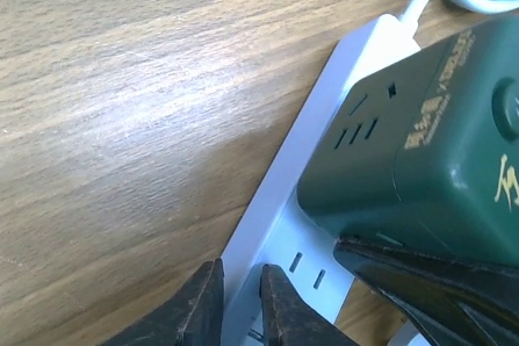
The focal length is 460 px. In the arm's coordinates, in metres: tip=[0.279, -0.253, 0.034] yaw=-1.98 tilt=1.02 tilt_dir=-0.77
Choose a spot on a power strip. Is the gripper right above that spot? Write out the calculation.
Power strip: at (275, 233)
Spot straight below the gripper: (242, 272)
Offset right in the image ≈ 0.011 m
Offset up in the image ≈ 0.012 m
Image right, in the arm's axes = (cos(yaw), sin(yaw)) = (cos(-1.98), sin(-1.98)) = (-0.398, -0.917)
Image up, in the arm's axes = (-sin(yaw), cos(yaw)) = (0.917, -0.398)
Move = offset right × image right + offset up × image up = 0.011 × (-0.398, -0.917) + 0.012 × (0.917, -0.398) = (0.007, -0.015) m
New position = tip + move = (0.279, -0.253) + (0.007, -0.015) = (0.286, -0.268) m
Distance to move = √(0.007² + (-0.015)²) = 0.017 m
Lined up (within 0.02 m)? 0.017 < 0.02, so yes
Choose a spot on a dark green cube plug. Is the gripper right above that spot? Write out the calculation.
Dark green cube plug: at (461, 151)
Spot straight below the gripper: (242, 272)
Offset right in the image ≈ 0.015 m
Offset up in the image ≈ 0.029 m
Image right, in the arm's axes = (cos(yaw), sin(yaw)) = (cos(-1.98), sin(-1.98)) = (-0.398, -0.917)
Image up, in the arm's axes = (-sin(yaw), cos(yaw)) = (0.917, -0.398)
Move = offset right × image right + offset up × image up = 0.015 × (-0.398, -0.917) + 0.029 × (0.917, -0.398) = (0.021, -0.025) m
New position = tip + move = (0.279, -0.253) + (0.021, -0.025) = (0.300, -0.278) m
Distance to move = √(0.021² + (-0.025)²) = 0.033 m
Lined up (within 0.02 m)? 0.033 ≥ 0.02, so no
